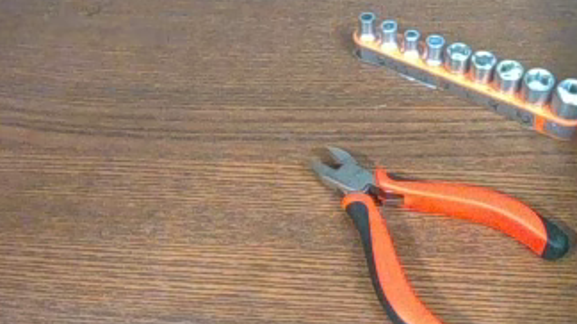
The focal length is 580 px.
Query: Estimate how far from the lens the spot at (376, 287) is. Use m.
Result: It's about 0.206 m away.
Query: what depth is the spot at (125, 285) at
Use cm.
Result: Depth: 23.7 cm.
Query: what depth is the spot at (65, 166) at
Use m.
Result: I'd estimate 0.283 m.
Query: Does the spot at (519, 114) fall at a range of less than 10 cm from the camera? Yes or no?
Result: No.
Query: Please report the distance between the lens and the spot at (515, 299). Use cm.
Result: Around 20.4 cm.
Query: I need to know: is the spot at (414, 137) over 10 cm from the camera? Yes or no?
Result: Yes.
